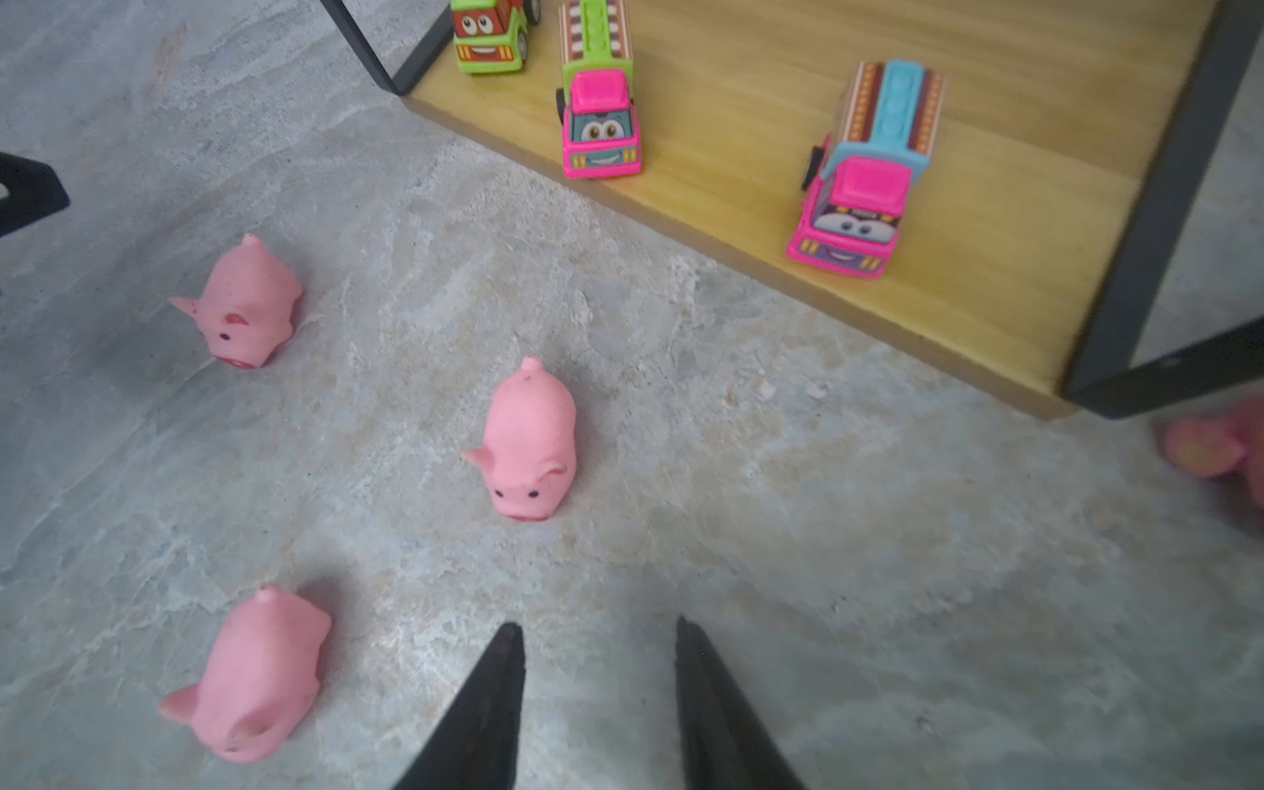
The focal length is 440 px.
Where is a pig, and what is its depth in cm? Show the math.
Position in the image: (247, 703)
Edges: (215, 641), (306, 713)
Size in pixels = sqrt((306 - 215)^2 + (713 - 641)^2) = 116 px
Physical size: about 3.5 cm
Distance from the camera = focal length * physical size / size in pixels = 440 * 3.5 / 116 = 13.3 cm
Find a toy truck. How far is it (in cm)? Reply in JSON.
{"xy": [875, 152], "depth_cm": 12.2}
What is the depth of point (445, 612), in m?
0.153
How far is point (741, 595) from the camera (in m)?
0.138
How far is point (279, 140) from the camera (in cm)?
23.4
